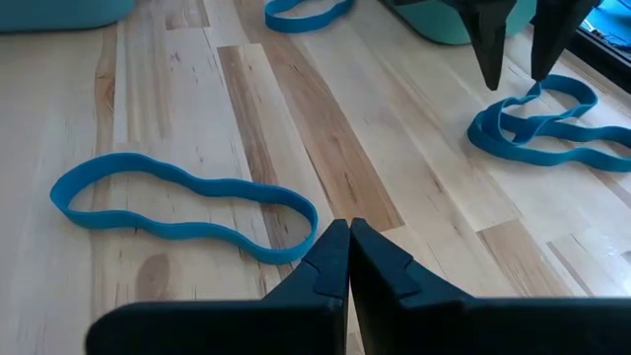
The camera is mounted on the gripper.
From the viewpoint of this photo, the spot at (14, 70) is 259 mm away.
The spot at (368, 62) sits 322 mm from the camera.
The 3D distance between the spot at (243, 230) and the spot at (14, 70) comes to 244 mm.
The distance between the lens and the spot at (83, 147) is 220 mm.
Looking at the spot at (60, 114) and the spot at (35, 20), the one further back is the spot at (35, 20).
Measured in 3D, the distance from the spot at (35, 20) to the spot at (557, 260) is 447 mm.
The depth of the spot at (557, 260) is 207 mm.
